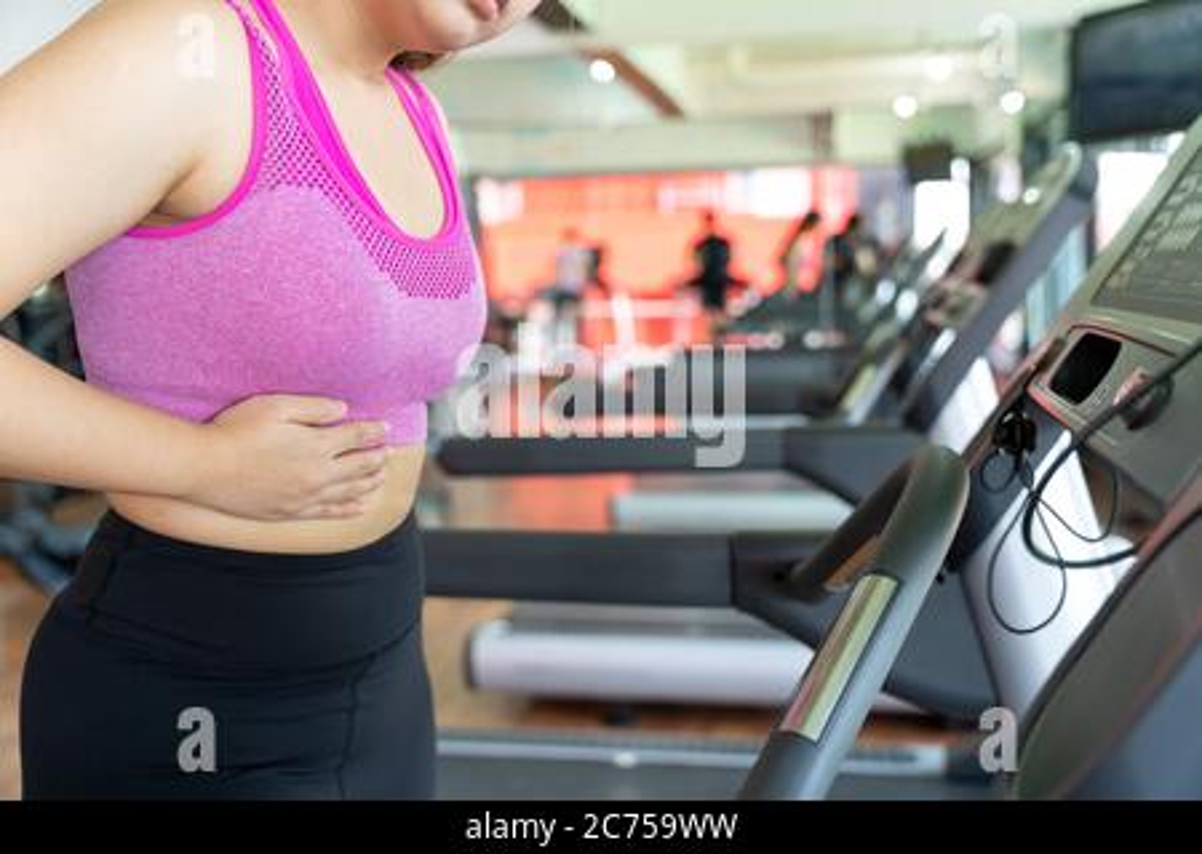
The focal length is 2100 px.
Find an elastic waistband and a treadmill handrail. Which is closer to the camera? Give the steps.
Elastic waistband: pixel (247, 599), depth ~ 172.0 cm
Treadmill handrail: pixel (669, 452), depth ~ 374.0 cm
Depths: 172.0 < 374.0
Closer: elastic waistband
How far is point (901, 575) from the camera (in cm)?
145.3
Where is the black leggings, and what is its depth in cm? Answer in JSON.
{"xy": [231, 673], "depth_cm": 173.6}
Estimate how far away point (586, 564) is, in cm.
252.2
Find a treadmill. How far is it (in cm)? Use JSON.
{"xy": [797, 452], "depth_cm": 355.7}
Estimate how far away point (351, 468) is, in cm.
170.7
